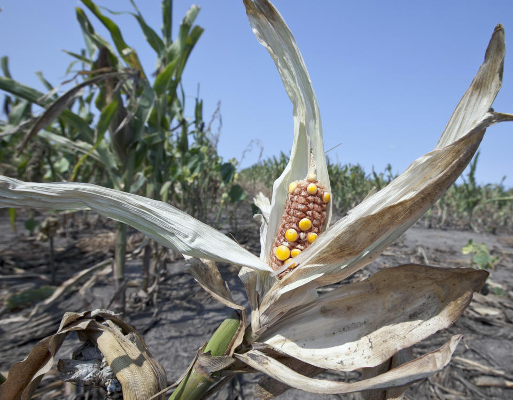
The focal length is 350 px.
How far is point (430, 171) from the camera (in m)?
0.237
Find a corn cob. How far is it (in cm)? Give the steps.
Position in the image: (299, 220)
Edge pixels: (276, 269), (316, 176)
Size in the image = √((316 − 276)² + (269 − 176)²) = 101 px
True size ≈ 8.3 cm
Distance from the camera = focal length × true size ÷ size in the image = 350 × 8.3 ÷ 101 = 28.8 cm
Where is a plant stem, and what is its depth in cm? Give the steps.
Position in the image: (120, 259)
Edge pixels: (120, 222), (120, 309)
Size in the image = 309 − 222 = 87 px
True size ≈ 17.0 cm
Distance from the camera = focal length × true size ÷ size in the image = 350 × 17.0 ÷ 87 = 68.4 cm
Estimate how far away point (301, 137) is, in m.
0.306
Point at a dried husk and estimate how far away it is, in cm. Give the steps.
Position in the image: (375, 317)
Edge pixels: (259, 341), (487, 275)
Size in the image = √((487 − 259)² + (341 − 275)²) = 237 px
True size ≈ 16.7 cm
Distance from the camera = focal length × true size ÷ size in the image = 350 × 16.7 ÷ 237 = 24.7 cm
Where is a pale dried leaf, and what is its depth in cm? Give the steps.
Position in the image: (407, 186)
Edge pixels: (289, 289), (503, 32)
Size in the image = √((503 − 289)² + (289 − 32)²) = 334 px
True size ≈ 22.8 cm
Distance from the camera = focal length × true size ÷ size in the image = 350 × 22.8 ÷ 334 = 23.9 cm
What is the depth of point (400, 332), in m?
0.235
